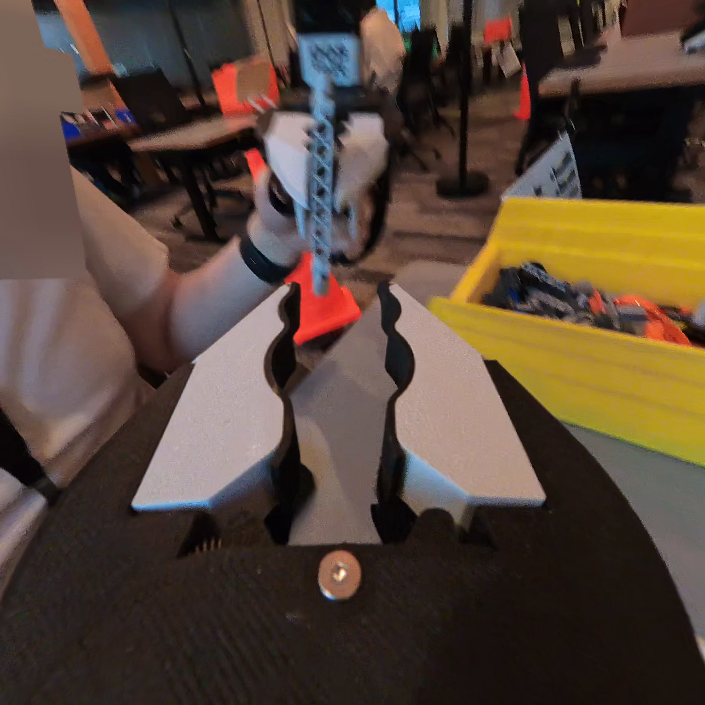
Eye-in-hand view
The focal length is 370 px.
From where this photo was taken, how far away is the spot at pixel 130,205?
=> About 3.538 m
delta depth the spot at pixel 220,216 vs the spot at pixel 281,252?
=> About 2.678 m
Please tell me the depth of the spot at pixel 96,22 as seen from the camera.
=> About 3.950 m
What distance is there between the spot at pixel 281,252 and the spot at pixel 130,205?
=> About 4.121 m
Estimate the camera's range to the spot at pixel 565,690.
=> About 0.045 m
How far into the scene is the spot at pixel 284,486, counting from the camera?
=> About 0.078 m
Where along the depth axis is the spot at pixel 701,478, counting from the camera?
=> About 0.258 m
